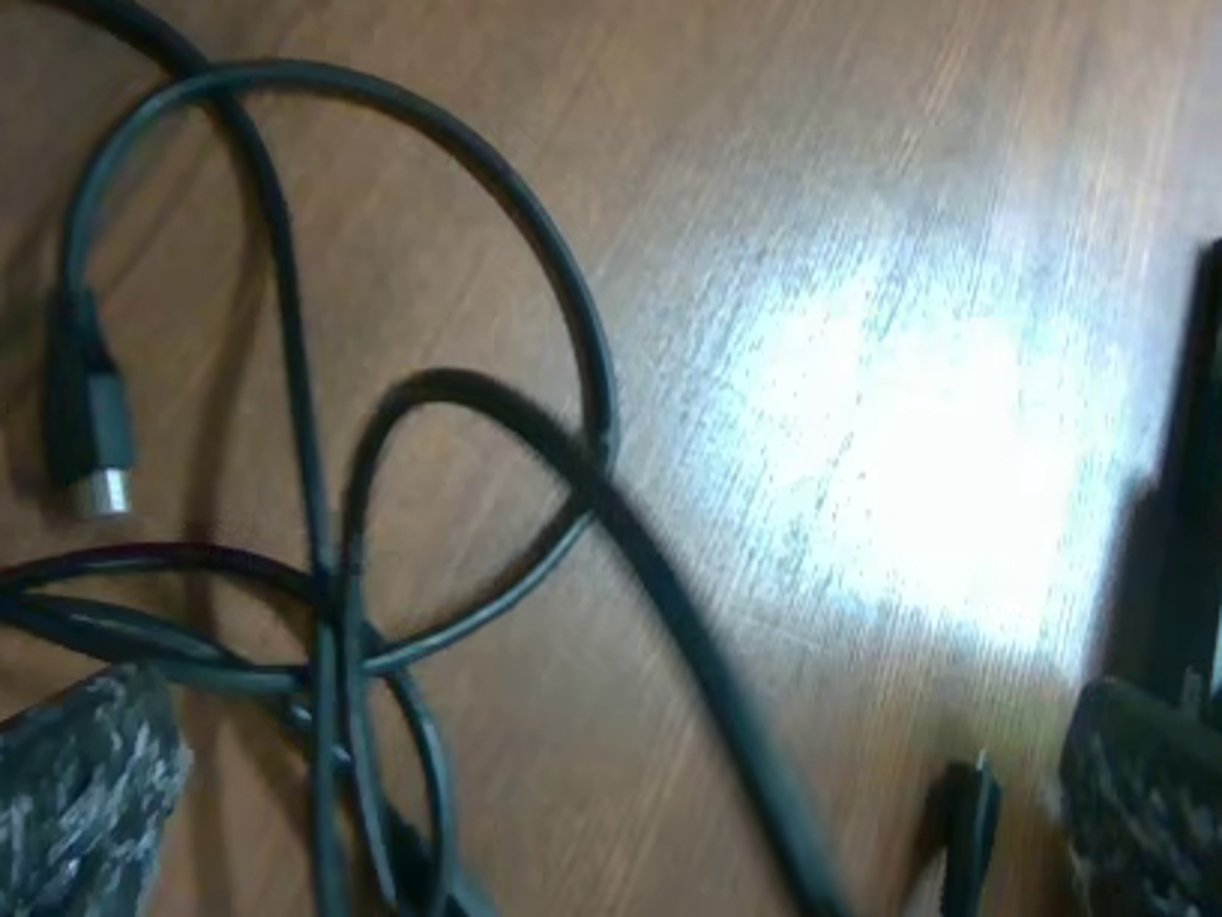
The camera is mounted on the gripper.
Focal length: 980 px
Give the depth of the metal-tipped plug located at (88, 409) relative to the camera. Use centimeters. 20.8
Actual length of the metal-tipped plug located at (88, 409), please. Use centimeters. 5.2
